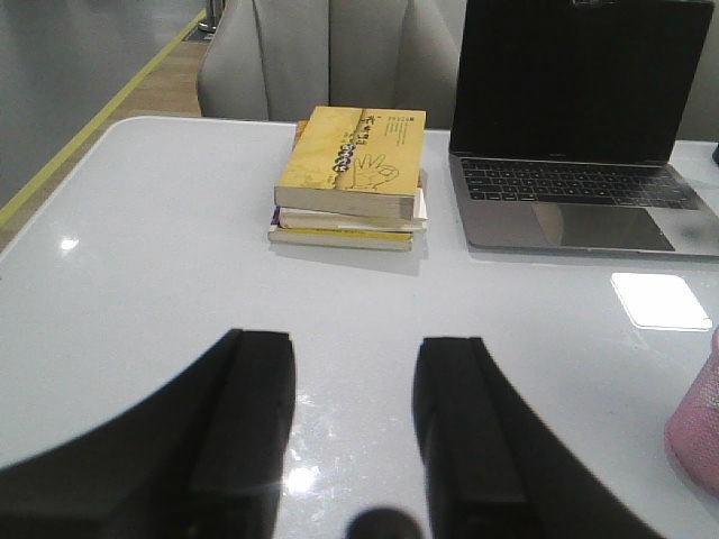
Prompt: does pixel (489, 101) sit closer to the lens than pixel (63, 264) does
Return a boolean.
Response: False

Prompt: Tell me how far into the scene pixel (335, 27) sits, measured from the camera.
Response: About 103.3 centimeters.

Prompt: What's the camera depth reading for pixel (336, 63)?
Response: About 106.0 centimeters.

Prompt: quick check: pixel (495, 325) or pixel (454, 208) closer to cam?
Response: Pixel (495, 325).

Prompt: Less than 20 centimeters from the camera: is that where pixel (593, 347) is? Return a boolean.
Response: False

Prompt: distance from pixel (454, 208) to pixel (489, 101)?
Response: About 16.5 centimeters.

